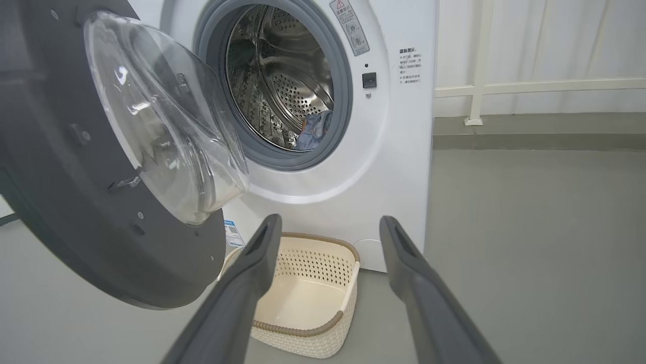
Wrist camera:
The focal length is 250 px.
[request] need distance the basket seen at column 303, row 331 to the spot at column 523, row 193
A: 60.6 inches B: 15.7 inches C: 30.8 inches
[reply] C: 30.8 inches
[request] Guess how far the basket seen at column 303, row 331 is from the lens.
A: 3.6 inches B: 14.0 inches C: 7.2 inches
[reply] B: 14.0 inches
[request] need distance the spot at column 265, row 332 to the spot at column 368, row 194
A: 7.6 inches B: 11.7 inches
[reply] B: 11.7 inches
